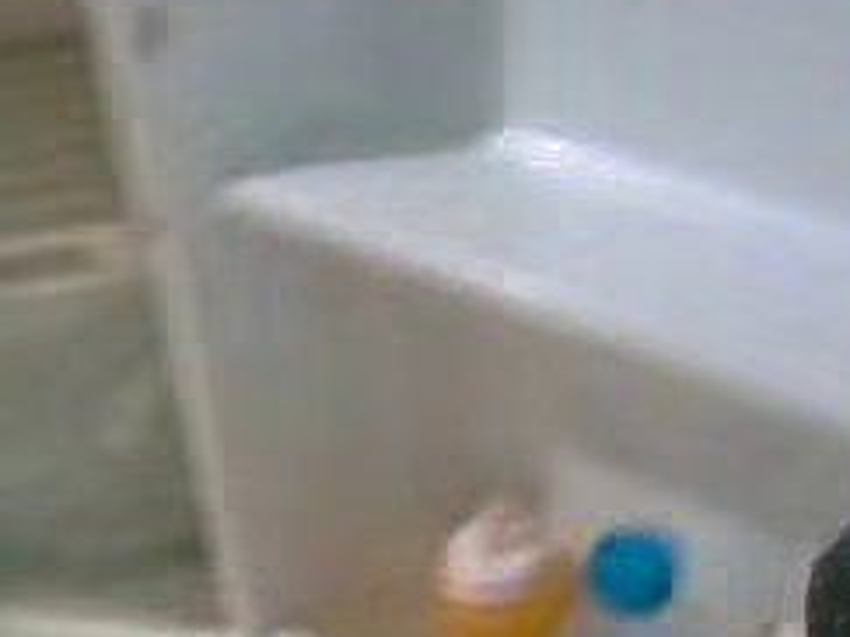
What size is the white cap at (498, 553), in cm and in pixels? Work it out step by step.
Actual size ≈ 4.2 cm
Edges: (445, 553), (554, 553)
Size in the image = 554 - 445 = 109 px
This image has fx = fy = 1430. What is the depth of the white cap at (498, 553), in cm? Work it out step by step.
Depth = focal length * actual size / size in the image = 1430 * 4.2 / 109 = 55.1 cm
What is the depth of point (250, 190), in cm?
47.1
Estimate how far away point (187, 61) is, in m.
0.454
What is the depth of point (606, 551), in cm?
47.2
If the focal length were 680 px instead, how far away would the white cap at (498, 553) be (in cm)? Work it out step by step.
Depth = focal length * actual size / size in the image = 680 * 4.2 / 109 = 26.2 cm
